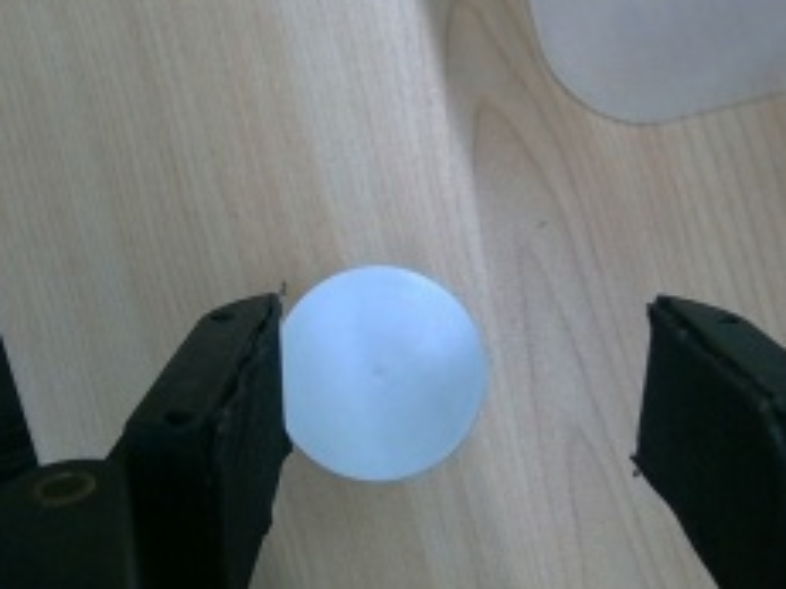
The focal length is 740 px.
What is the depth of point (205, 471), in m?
0.072
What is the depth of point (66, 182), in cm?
18.4
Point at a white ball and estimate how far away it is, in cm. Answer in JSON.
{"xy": [382, 359], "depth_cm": 13.7}
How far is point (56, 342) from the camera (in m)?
0.184
